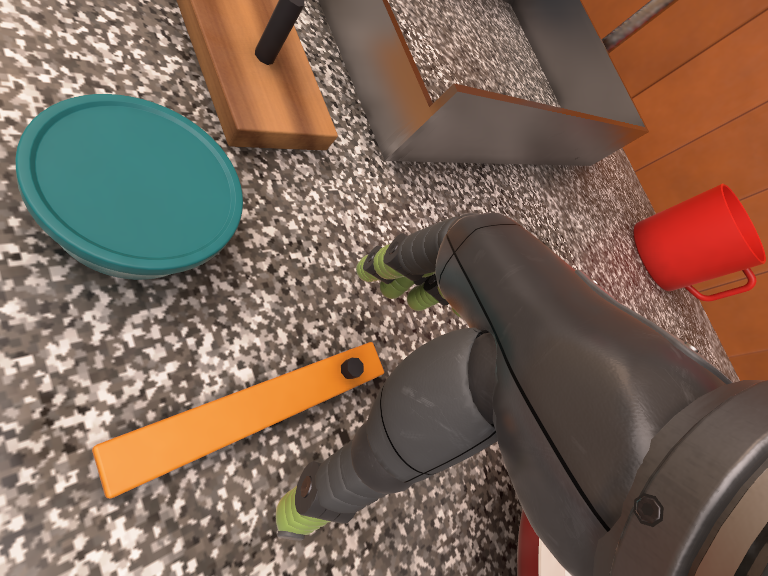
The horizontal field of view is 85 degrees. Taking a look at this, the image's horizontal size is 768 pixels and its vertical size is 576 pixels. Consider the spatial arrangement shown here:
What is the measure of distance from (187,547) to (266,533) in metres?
0.042

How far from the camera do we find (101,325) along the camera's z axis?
0.739 ft

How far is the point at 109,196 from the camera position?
0.211 meters

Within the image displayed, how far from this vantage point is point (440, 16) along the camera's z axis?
1.979 feet

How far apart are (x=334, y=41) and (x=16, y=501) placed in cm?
44.1

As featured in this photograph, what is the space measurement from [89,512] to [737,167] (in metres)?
1.624

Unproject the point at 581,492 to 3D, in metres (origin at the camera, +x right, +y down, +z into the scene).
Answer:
(0.031, 0.033, 0.067)

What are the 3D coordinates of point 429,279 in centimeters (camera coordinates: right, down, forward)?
(2.4, -0.5, 22.4)

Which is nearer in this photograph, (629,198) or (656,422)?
(656,422)

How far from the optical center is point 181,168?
0.240 metres

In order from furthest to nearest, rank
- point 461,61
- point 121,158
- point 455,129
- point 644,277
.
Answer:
point 644,277
point 461,61
point 455,129
point 121,158

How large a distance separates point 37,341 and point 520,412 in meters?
0.233

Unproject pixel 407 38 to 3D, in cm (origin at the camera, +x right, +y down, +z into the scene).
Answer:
(2.9, -31.1, 52.5)

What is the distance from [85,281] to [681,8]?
5.524 feet

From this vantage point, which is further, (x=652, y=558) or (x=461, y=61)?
(x=461, y=61)

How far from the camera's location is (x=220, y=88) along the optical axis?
303mm

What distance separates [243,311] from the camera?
27.5cm

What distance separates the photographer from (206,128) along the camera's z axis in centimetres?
30.6

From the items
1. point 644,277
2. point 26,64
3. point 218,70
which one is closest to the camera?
point 26,64

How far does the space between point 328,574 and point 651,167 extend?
61.39 inches

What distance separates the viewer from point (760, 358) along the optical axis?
1272mm

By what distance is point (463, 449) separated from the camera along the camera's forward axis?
0.334 feet

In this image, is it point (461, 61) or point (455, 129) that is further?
point (461, 61)
